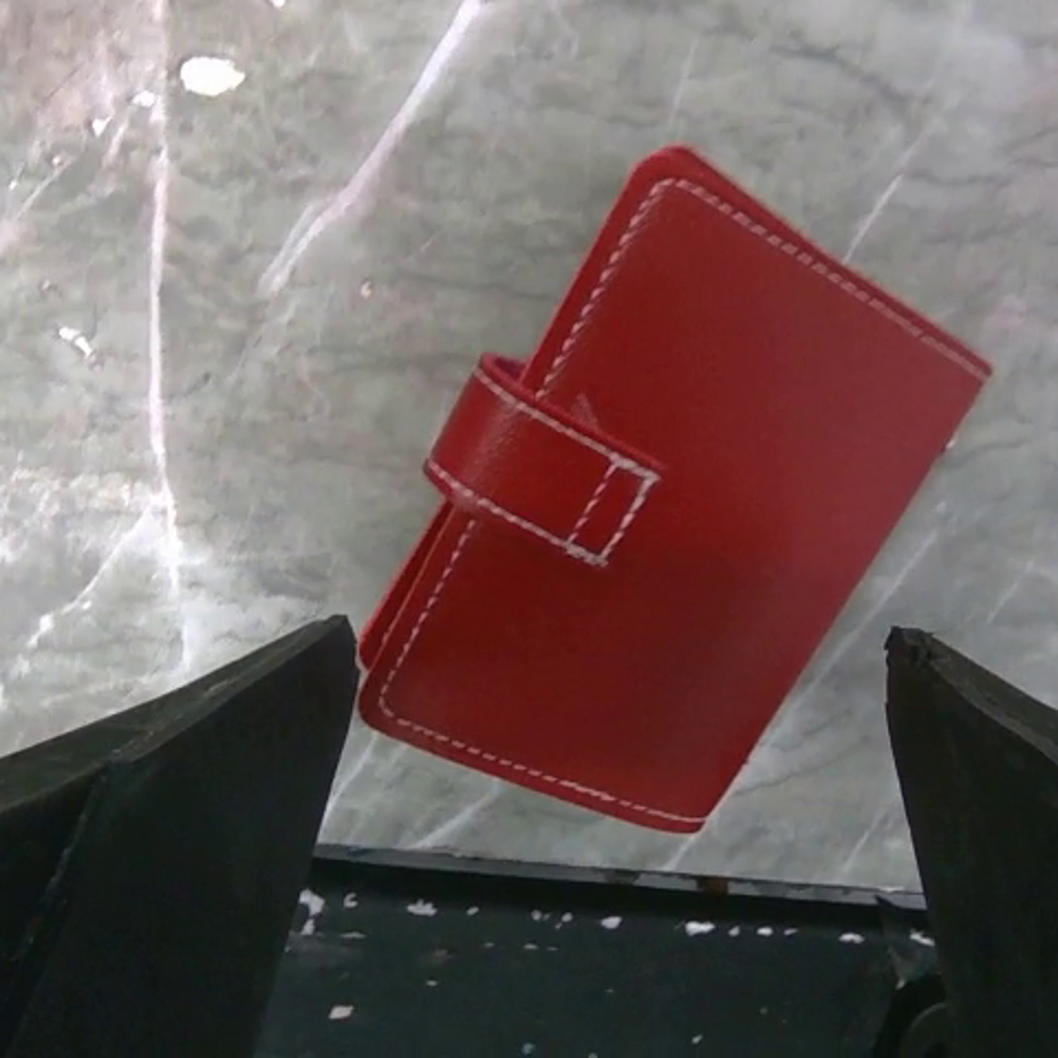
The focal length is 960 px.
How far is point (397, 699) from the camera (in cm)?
16.3
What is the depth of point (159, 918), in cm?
9.1
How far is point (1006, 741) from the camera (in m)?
0.096
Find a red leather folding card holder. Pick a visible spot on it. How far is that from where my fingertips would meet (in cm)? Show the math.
Where the fingertips would meet: pixel (612, 645), depth ~ 14.9 cm
Red leather folding card holder: pixel (675, 468), depth ~ 15.5 cm
Ahead = object depth - fingertip depth = 15.5 - 14.9 = 0.6 cm
Right of the fingertips ~ 1.0 cm
Down from the fingertips ~ -2.8 cm
Total distance = sqrt(ahead**2 + right**2 + down**2) = sqrt(0.6**2 + 1.0**2 + (-2.8)**2) = 3.0 cm
